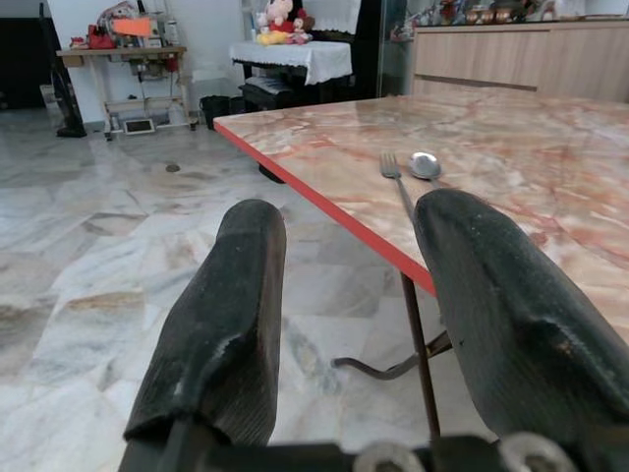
(1) Tell me the distance from the camera to the point at (329, 381). A rough figure will do.
Solution: 45 inches
(2) Tell me the distance from the camera to the fork located at (394, 177). A rough figure will do.
Solution: 19 inches
(3) Tell me the distance from the camera to the point at (351, 355). A rough figure will do.
Solution: 49 inches
(4) Tell me the distance from the camera to the spoon located at (425, 165). A rough figure will do.
Solution: 19 inches
(5) Tell me the distance from the camera to the point at (576, 42). A rough figure will do.
Solution: 48 inches
(6) Tell me the distance from the camera to the point at (308, 155). A rough figure will do.
Solution: 23 inches
(7) Is the point at (236, 249) nearer than 7 inches to the camera or not?
Solution: yes
